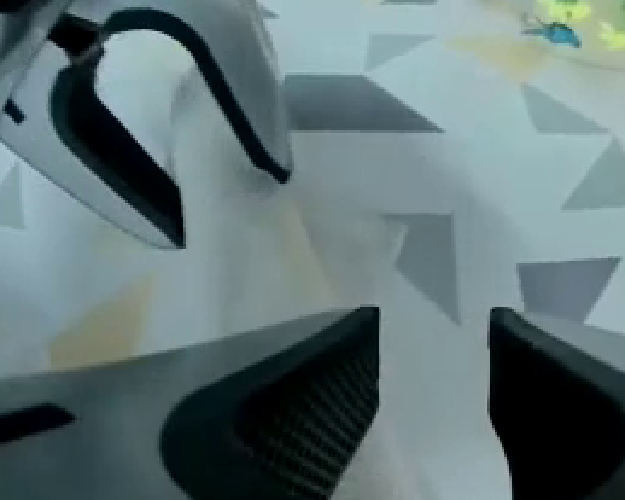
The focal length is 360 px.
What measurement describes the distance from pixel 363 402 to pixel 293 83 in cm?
22.6

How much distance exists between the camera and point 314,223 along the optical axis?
7.86 inches

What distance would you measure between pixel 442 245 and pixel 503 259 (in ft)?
0.103

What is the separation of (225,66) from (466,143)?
0.149m

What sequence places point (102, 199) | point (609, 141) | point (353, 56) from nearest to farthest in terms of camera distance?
point (102, 199), point (609, 141), point (353, 56)

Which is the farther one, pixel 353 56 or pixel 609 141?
pixel 353 56

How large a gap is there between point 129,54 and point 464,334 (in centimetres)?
37.5

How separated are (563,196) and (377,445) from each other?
15.8 centimetres

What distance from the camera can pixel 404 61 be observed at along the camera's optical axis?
251mm

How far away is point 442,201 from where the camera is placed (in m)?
0.188

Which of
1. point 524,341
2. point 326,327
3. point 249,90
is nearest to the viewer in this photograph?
point 524,341

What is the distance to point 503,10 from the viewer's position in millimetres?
264

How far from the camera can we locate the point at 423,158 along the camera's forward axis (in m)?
0.205

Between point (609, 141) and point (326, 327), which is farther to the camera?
point (609, 141)

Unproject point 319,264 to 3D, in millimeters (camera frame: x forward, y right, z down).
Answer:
(189, 3, 7)

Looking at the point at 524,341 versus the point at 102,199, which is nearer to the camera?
the point at 524,341

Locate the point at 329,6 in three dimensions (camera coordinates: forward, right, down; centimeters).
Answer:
(31.2, 0.3, -23.5)

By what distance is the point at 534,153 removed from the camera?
0.618 ft

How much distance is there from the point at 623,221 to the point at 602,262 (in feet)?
0.108

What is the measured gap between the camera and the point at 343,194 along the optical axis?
0.205 m

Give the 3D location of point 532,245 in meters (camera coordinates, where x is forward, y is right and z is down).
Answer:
(0.165, 0.109, 0.003)

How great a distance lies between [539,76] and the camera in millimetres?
217

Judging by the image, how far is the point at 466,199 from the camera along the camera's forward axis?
0.186 metres
